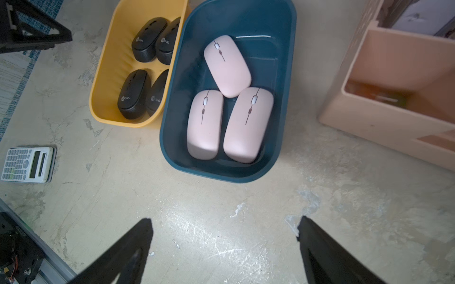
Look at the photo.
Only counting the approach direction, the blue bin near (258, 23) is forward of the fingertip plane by 24.9 cm.
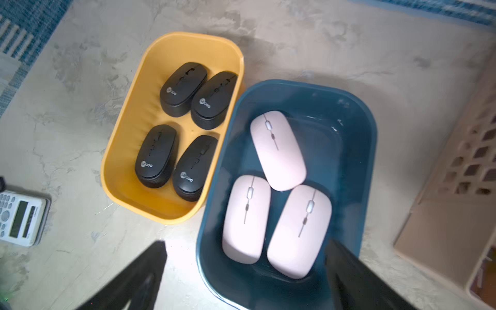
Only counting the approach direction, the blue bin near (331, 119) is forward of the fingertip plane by 18.1 cm.
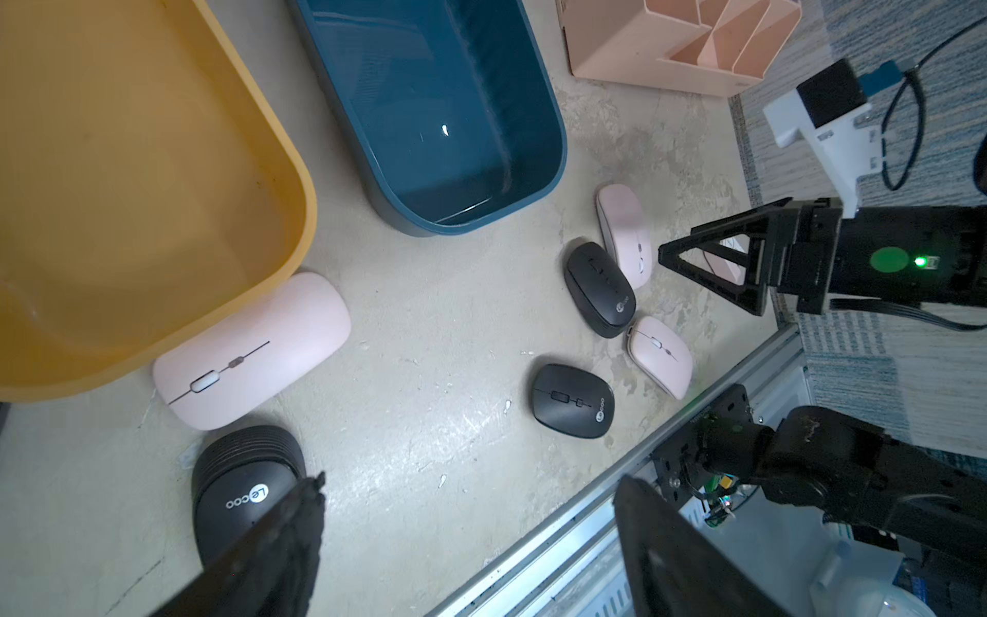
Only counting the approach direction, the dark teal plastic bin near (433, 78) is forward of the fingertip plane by 28.0 cm.
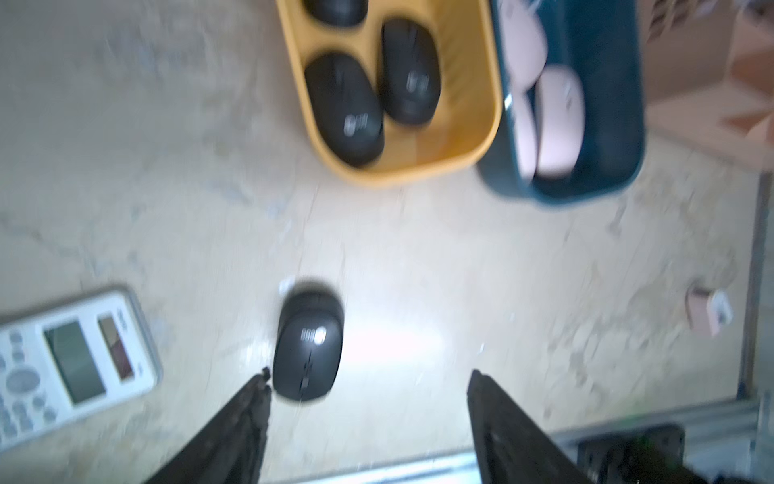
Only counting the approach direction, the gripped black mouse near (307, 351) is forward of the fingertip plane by 10.0 cm.
